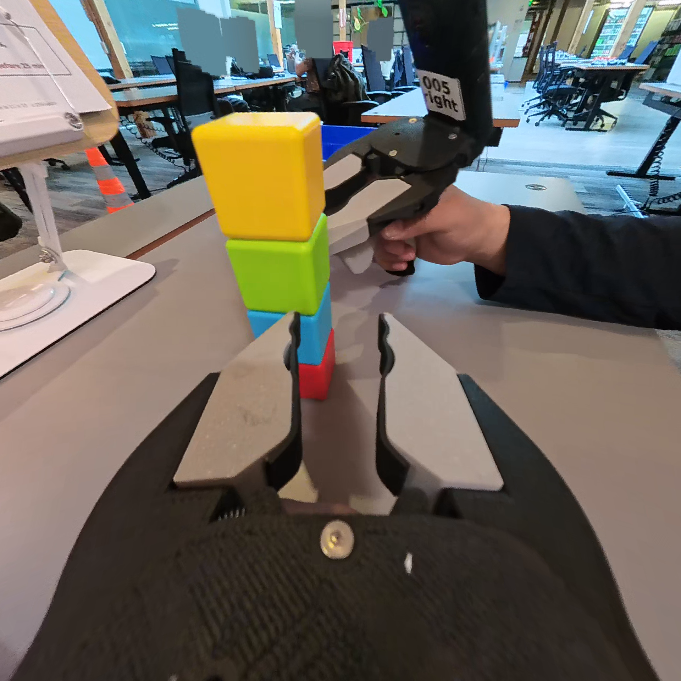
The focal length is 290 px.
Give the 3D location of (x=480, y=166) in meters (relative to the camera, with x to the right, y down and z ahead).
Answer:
(1.476, -1.835, 3.014)

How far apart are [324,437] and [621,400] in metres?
0.22

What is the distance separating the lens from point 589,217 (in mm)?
252

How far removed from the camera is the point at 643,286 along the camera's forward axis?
0.24m

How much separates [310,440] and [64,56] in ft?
1.32

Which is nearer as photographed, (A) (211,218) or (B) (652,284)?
(B) (652,284)

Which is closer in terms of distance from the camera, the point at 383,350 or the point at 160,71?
the point at 383,350

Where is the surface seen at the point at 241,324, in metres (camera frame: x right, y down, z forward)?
(-0.097, -0.016, 0.282)

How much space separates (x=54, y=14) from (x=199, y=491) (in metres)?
0.44

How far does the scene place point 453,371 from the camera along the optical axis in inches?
3.70

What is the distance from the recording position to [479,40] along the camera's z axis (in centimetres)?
15.9

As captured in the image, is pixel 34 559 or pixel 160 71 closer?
pixel 34 559

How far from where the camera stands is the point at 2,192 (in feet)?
9.89

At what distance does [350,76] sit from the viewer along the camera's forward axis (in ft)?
6.11

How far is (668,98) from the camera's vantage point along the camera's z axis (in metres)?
2.29

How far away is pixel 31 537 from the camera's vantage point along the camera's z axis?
15.7 cm

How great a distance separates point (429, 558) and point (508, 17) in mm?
8052

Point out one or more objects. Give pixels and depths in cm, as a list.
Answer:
- grey table (516, 387): 22.1 cm
